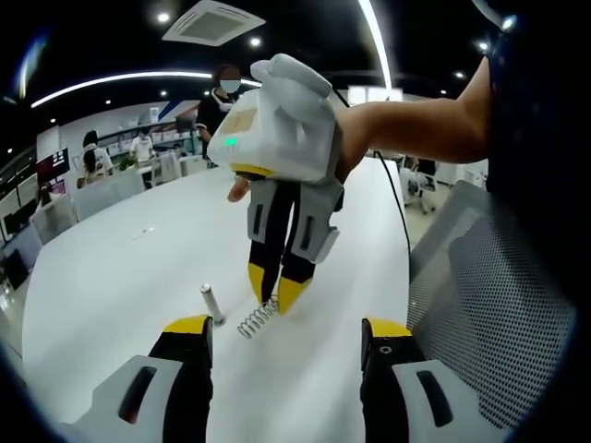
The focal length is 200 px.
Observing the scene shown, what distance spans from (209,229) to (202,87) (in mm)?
5315

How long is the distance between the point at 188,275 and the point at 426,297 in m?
0.37

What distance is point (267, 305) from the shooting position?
0.18 metres

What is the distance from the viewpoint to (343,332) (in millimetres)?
188

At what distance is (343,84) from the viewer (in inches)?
154.90

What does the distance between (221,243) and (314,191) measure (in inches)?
10.81

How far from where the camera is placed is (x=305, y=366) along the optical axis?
15.3cm

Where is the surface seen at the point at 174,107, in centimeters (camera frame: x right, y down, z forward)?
(-293.4, -303.5, 354.6)

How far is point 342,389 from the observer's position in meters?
0.13

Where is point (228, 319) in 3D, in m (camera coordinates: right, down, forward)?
(-0.075, 0.108, 0.205)

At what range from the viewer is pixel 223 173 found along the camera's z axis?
1.02 m

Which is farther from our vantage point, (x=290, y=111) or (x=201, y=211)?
(x=201, y=211)

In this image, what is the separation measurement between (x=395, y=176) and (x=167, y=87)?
17.023 feet

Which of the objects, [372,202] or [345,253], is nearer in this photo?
[345,253]

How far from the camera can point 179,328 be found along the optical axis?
2.85 inches

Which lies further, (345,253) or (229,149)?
(345,253)

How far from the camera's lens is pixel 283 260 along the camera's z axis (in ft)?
0.53
